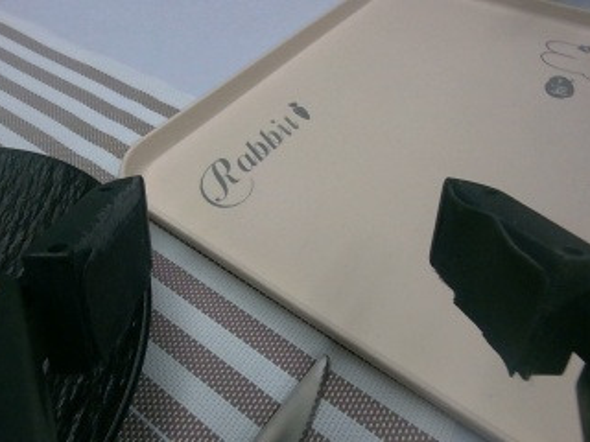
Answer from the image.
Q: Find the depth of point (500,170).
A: 24.3 cm.
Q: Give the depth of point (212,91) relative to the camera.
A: 25.5 cm.
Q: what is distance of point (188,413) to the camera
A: 14.7 cm.
